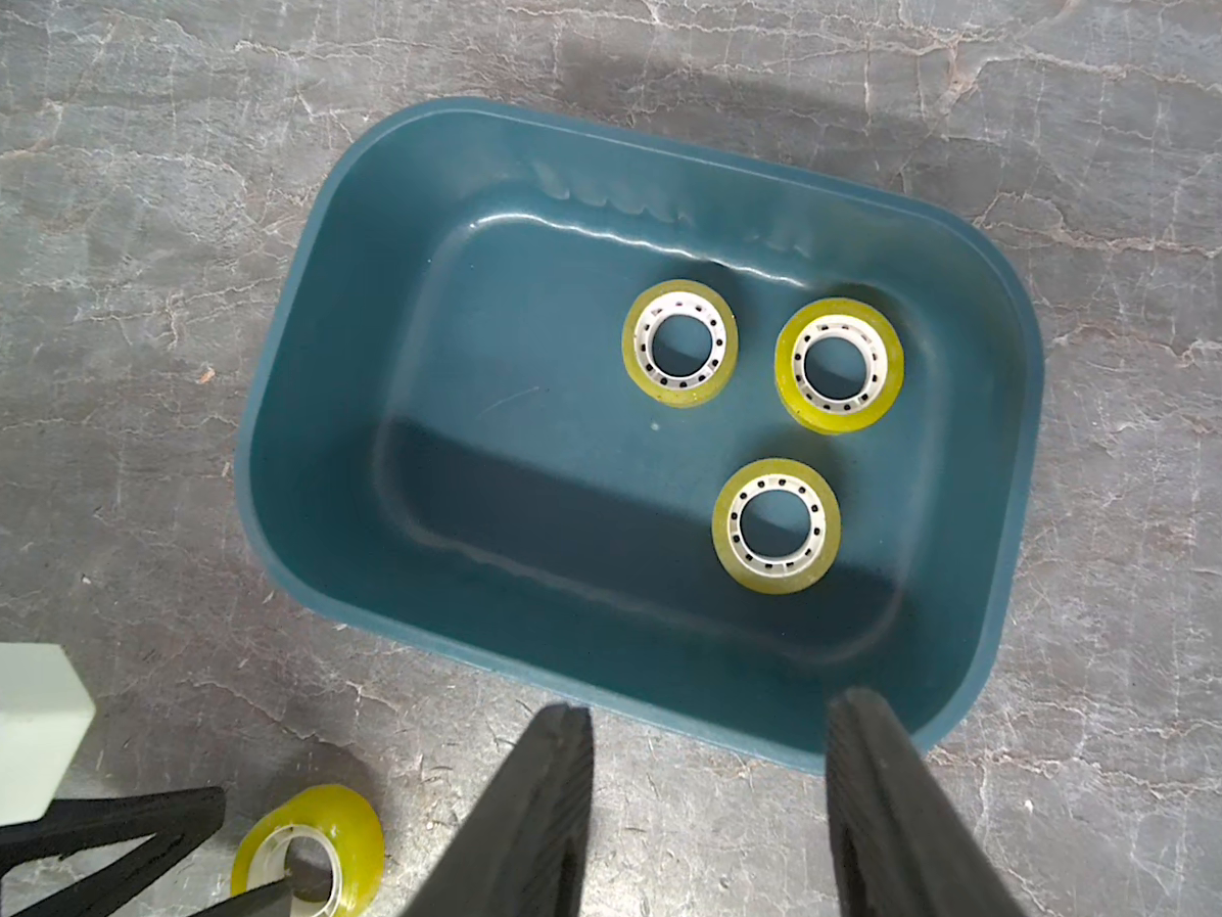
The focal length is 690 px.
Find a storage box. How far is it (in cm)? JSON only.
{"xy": [487, 428], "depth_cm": 28.5}
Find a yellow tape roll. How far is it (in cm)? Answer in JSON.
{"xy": [337, 822], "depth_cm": 25.5}
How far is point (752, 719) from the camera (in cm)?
21.4
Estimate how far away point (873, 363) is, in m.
0.267
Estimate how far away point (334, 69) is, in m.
0.319
